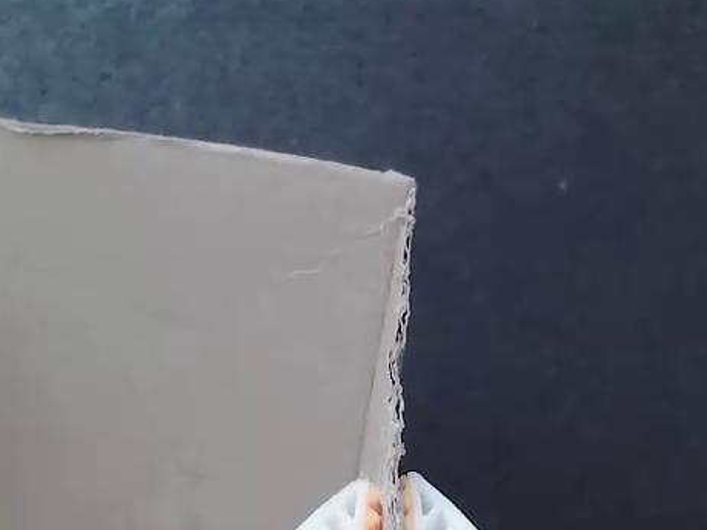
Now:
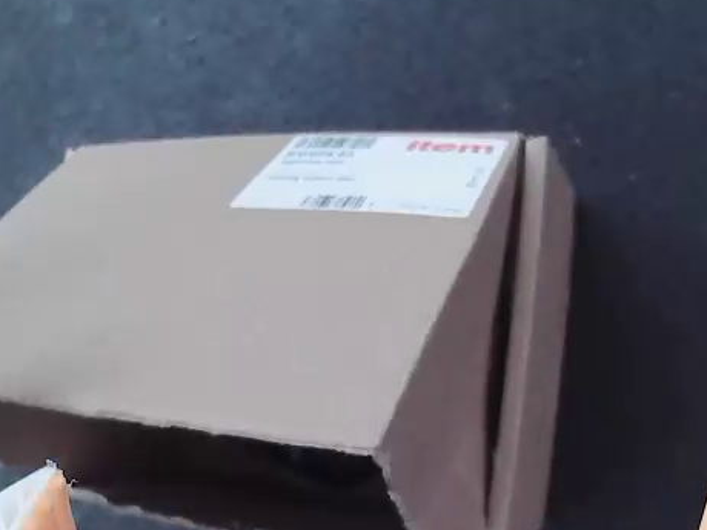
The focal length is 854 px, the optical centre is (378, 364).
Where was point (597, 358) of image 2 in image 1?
out of view
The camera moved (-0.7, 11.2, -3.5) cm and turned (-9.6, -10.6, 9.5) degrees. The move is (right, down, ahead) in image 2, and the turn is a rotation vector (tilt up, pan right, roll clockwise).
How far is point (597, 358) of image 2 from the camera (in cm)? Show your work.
Match in image 1: out of view, so can't triangulate
Estimated depth ≈ 31.7 cm
